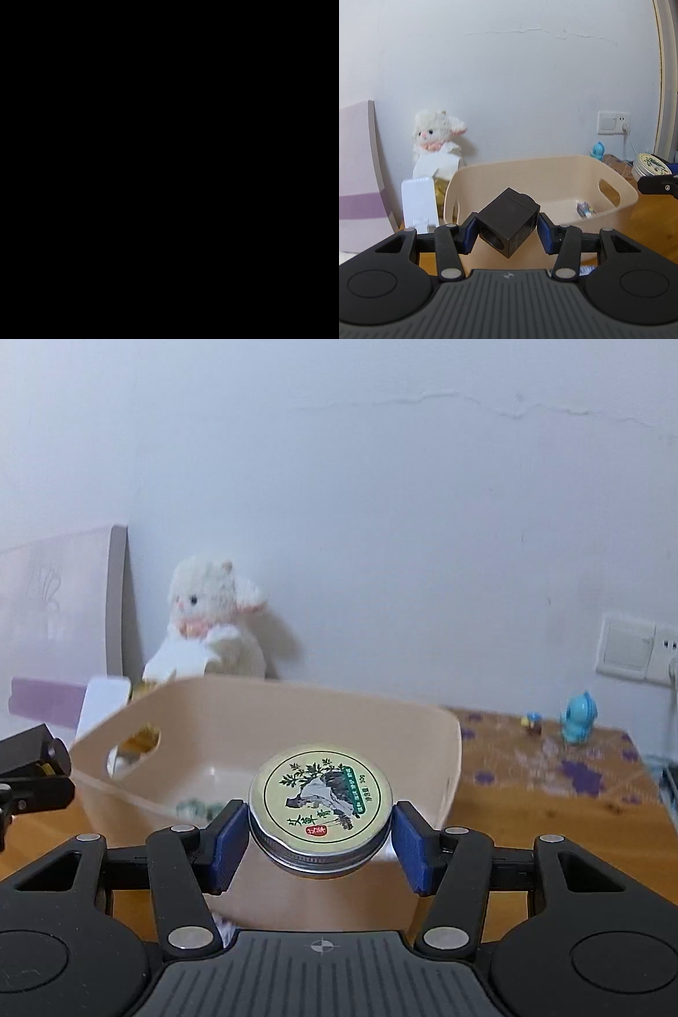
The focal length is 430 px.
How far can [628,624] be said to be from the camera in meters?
0.525

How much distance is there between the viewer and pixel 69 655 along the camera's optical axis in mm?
716

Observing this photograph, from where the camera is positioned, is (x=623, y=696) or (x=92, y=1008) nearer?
(x=92, y=1008)

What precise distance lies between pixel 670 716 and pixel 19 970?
0.770m

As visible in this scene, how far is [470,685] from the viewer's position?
2.080 ft

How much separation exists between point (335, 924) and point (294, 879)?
50mm

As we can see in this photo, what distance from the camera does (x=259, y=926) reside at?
0.274 m

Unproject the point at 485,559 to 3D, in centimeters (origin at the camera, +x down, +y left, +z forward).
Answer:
(-16.6, -20.2, 56.4)

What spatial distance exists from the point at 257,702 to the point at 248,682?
22 mm

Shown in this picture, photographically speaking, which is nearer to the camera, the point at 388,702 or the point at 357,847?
the point at 357,847

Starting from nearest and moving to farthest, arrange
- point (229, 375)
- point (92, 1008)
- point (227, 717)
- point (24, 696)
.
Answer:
1. point (92, 1008)
2. point (227, 717)
3. point (229, 375)
4. point (24, 696)

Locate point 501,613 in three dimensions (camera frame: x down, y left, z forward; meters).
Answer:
(-0.094, -0.230, 0.583)

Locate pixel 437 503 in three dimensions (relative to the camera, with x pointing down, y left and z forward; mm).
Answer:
(-241, -136, 553)

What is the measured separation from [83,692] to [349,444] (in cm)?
63.3

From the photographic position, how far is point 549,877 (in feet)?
0.230

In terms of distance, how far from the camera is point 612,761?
0.499 meters

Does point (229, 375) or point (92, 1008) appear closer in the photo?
point (92, 1008)

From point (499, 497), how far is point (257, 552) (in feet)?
1.210

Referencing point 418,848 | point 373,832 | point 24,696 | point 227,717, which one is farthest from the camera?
point 24,696

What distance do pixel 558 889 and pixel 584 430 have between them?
0.620 m

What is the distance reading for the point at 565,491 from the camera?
495mm

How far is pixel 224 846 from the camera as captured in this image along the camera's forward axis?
9.9cm

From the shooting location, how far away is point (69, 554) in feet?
2.260
